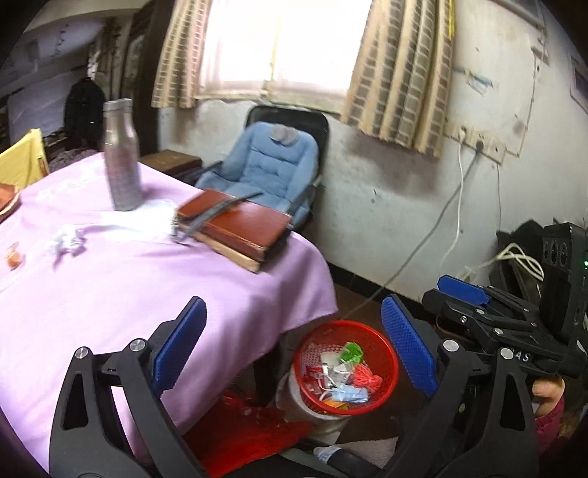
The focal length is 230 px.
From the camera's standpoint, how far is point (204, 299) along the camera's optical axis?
222 millimetres

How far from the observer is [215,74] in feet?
3.679

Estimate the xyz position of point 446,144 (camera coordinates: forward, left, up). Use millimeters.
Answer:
(717, -618, 370)

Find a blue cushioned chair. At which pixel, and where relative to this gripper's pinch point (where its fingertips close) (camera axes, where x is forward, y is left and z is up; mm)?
(268,161), offset (912, 125, 385)

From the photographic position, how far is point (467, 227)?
2.654ft

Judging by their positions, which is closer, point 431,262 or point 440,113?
point 440,113

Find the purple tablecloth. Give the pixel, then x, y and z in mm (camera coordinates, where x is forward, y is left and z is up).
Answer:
[129, 286], at (216, 201, -63)

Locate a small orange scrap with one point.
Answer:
(14,255)

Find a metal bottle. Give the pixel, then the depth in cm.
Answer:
(121, 154), 29.4 cm

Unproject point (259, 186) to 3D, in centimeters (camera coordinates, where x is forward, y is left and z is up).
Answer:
(109.4, 17.6, 23.8)

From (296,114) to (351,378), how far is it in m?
1.049

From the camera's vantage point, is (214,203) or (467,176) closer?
(214,203)

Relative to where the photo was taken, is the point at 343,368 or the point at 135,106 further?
the point at 135,106

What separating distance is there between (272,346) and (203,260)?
0.467 ft

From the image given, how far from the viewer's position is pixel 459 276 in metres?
0.920

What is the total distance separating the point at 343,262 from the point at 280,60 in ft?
3.756

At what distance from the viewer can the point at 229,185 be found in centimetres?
110.1

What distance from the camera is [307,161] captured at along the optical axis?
0.942 meters

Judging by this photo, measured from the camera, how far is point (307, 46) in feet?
2.727

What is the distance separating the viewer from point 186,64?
97.1 centimetres

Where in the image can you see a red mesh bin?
[346, 364]

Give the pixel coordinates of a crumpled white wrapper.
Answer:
(64, 241)

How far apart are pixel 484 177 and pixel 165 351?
1079 mm
